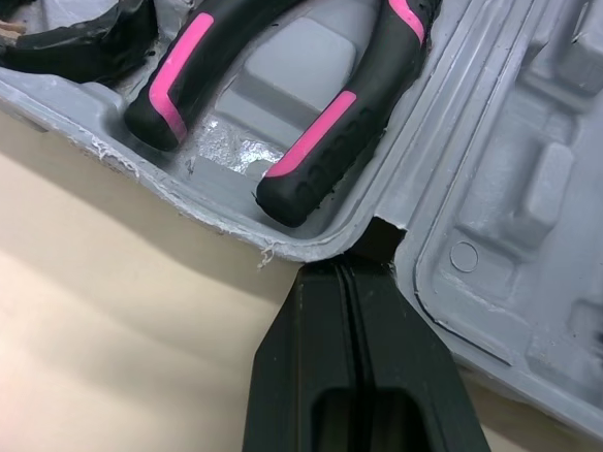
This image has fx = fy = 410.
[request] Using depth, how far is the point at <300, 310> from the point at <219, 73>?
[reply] Roughly 67 millimeters
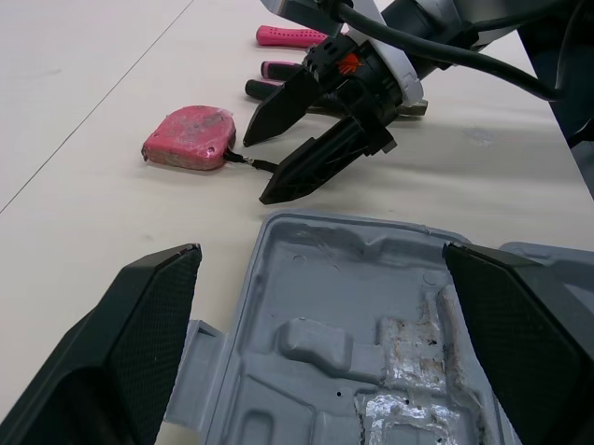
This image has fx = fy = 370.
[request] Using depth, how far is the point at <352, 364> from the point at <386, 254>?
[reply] Roughly 68 millimeters
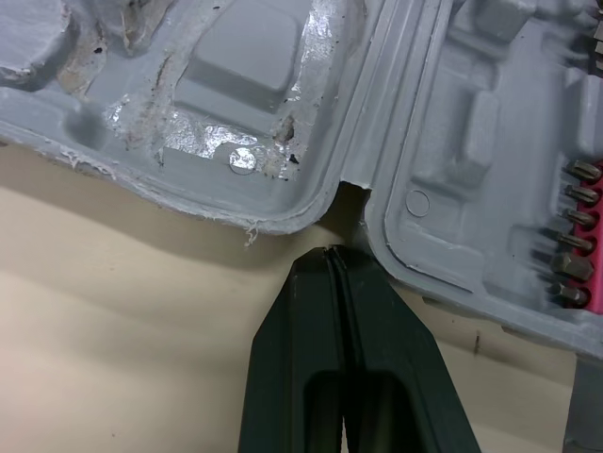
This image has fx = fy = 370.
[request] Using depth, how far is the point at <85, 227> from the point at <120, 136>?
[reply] Roughly 27 millimeters
